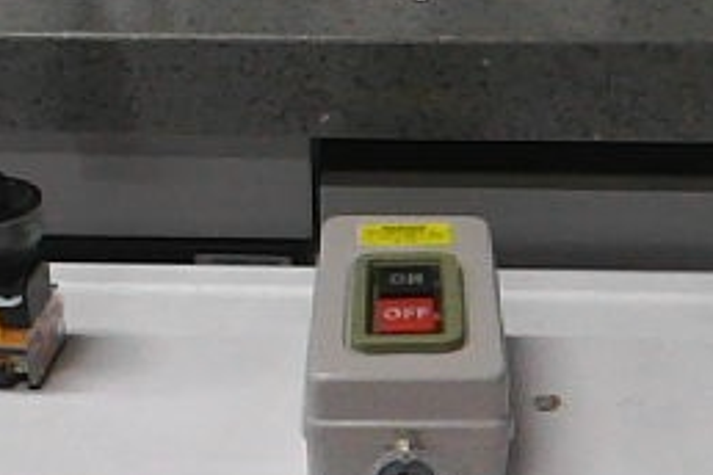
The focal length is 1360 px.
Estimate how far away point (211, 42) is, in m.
0.48
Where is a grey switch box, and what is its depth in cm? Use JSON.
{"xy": [404, 365], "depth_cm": 37.3}
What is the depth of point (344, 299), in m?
0.41
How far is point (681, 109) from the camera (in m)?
0.48
